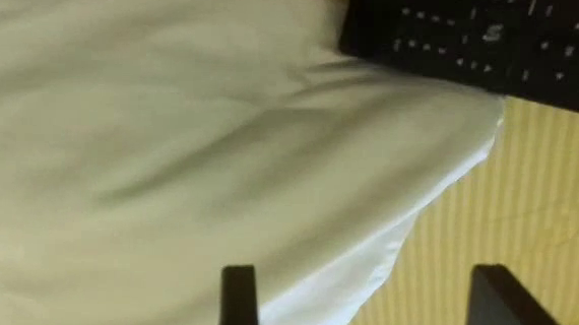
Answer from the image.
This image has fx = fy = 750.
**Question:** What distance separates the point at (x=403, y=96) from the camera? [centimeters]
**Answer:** 37.2 cm

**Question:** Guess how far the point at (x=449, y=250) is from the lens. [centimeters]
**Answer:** 47.5 cm

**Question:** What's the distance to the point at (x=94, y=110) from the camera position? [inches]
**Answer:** 12.4 in

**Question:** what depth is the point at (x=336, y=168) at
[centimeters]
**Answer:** 34.9 cm

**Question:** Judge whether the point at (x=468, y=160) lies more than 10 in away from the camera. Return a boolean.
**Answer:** True

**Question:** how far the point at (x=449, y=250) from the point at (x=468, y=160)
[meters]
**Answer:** 0.106 m

